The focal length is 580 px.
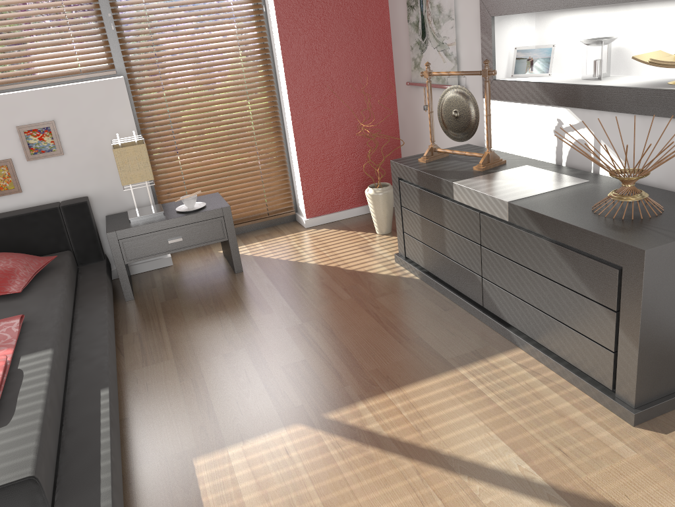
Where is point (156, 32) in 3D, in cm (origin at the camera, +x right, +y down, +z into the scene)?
(-113, -138, 366)

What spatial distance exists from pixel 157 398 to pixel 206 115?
217 cm

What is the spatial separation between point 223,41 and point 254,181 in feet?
3.14

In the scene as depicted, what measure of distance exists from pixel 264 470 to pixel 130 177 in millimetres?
2038

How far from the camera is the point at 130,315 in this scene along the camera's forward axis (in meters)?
3.19

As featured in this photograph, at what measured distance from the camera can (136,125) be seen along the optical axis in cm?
382

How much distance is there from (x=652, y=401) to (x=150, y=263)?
295 cm

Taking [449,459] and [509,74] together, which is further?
[509,74]

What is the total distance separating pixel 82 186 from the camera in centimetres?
353

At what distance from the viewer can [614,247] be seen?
181 centimetres

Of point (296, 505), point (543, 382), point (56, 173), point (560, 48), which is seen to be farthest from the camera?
point (56, 173)

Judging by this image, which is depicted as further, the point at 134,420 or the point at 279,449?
the point at 134,420

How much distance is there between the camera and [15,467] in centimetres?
161

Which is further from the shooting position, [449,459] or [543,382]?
[543,382]

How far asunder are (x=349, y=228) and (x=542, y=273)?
205cm

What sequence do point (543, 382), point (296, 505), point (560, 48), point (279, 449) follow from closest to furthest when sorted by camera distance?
point (296, 505) → point (279, 449) → point (543, 382) → point (560, 48)

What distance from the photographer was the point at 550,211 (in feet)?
6.95

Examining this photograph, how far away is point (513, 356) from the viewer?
237cm

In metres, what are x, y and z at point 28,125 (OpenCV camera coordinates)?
(-1.75, -0.72, 3.32)

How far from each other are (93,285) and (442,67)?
236 cm

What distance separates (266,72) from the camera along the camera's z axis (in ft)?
13.1

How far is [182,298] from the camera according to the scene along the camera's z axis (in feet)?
10.9

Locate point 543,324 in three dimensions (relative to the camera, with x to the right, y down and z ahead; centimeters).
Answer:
(80, 27, 226)
